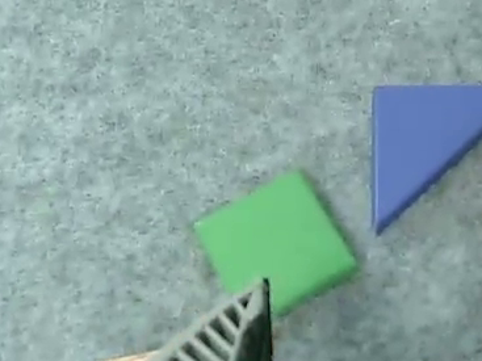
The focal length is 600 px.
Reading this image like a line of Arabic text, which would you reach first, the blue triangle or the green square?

the blue triangle

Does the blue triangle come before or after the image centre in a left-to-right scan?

after

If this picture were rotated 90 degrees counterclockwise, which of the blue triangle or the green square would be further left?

the blue triangle

